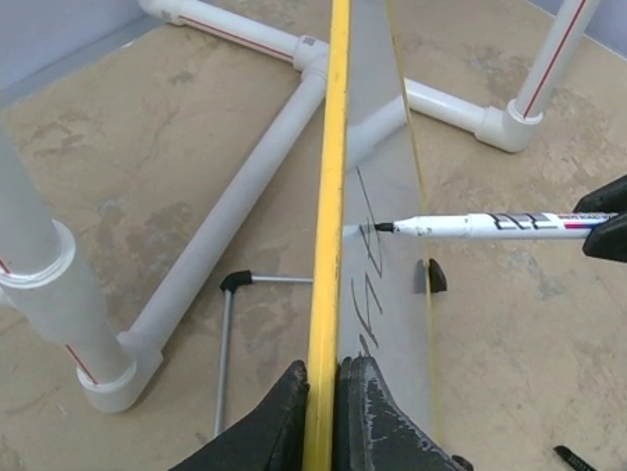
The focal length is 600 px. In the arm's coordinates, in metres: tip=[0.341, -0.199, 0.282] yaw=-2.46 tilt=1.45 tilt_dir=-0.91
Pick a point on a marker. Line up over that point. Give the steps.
Marker: at (474, 226)
Spot straight below the gripper: (335, 368)
Error right in the picture ≈ 0.053 m
Error up in the picture ≈ 0.074 m
Picture right, in the arm's axes = (cos(yaw), sin(yaw)) = (cos(-2.46), sin(-2.46)) = (-0.777, -0.630)
Picture up, in the arm's axes = (-sin(yaw), cos(yaw)) = (0.630, -0.777)
Move = error right × picture right + error up × picture up = 0.053 × (-0.777, -0.630) + 0.074 × (0.630, -0.777) = (0.005, -0.091) m
New position = tip + move = (0.341, -0.199) + (0.005, -0.091) = (0.346, -0.290) m
Length of the move = √(0.005² + (-0.091)²) = 0.091 m
Lined up before the move (within 0.02 m)? 0.091 ≥ 0.02, so no
